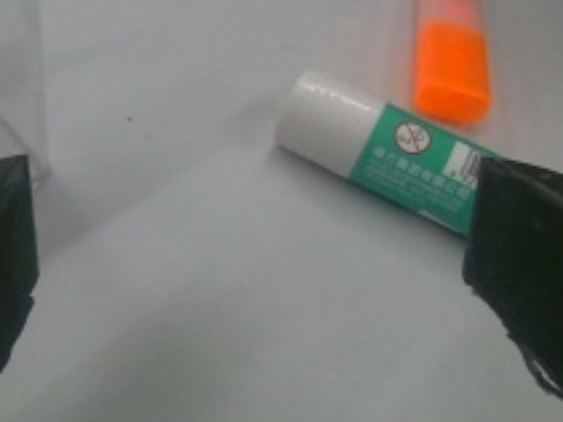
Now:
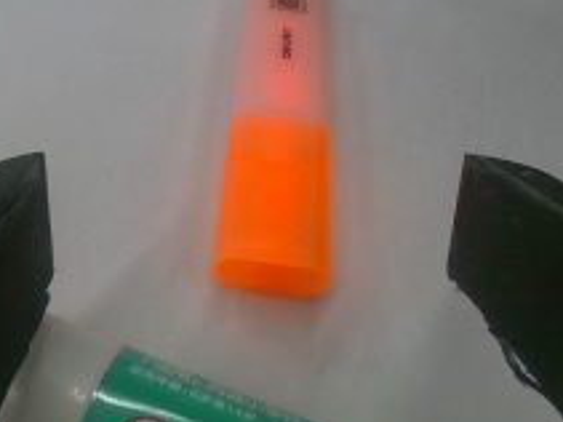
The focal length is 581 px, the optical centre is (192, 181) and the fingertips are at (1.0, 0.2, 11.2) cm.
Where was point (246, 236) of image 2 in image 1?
[440, 77]
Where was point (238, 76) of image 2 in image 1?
[423, 4]
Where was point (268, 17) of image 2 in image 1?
out of view
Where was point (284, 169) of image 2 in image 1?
[460, 51]
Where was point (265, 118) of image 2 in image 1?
[447, 24]
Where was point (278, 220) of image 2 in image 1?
[459, 73]
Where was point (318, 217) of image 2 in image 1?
[483, 76]
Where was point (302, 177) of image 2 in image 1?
[472, 56]
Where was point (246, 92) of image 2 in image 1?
[433, 12]
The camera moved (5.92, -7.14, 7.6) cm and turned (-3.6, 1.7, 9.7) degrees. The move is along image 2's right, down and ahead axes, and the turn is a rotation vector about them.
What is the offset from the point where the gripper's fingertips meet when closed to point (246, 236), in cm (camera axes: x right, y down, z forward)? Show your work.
In image 1: (440, 77)
Lens distortion: small
Without the rotation = (440, 77) rotated by (3.6, -1.7, -9.7) degrees = (399, 1)
Shift in y = 1 - 236 = -235 px
Pixels from centre = 1 - 181 = -180 px
Depth = (focal length * move down - pixels from centre * move ahead) / shift = (581 * (-7.14) - (-180) * 7.6) / (-235) = (-4148.34 - (-1368)) / (-235) = -2780.34 / (-235) = 11.8 cm
Right of the camera = (x - centre x) * depth / focal length = (246 - 192) * 11.8 / 581 = 1.1 cm
Down from the camera = (y - centre y) * depth / focal length = (236 - 181) * 11.8 / 581 = 1.1 cm
From the fingertips = (right, down, depth) - fingertips = (1.1, 1.1, 11.8) - (1.0, 0.2, 11.2) = (0.1, 0.9, 0.6) cm
Would the fingertips close on that exact spot? maybe
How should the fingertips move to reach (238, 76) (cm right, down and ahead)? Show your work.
In image 1: (423, 4)
Lens distortion: small
Without the rotation = (423, 4) rotated by (3.6, -1.7, -9.7) degrees = (372, -70)
Shift in y = -70 - 76 = -146 px
Pixels from centre = -70 - 181 = -251 px
Depth = (focal length * move down - pixels from centre * move ahead) / shift = (581 * (-7.14) - (-251) * 7.6) / (-146) = (-4148.34 - (-1907.6)) / (-146) = -2240.74 / (-146) = 15.3 cm
Right of the camera = (x - centre x) * depth / focal length = (238 - 192) * 15.3 / 581 = 1.2 cm
Down from the camera = (y - centre y) * depth / focal length = (76 - 181) * 15.3 / 581 = -2.8 cm
From the fingertips = (right, down, depth) - fingertips = (1.2, -2.8, 15.3) - (1.0, 0.2, 11.2) = (0.2, -3.0, 4.1) cm
Would the fingertips close on that exact spot? no
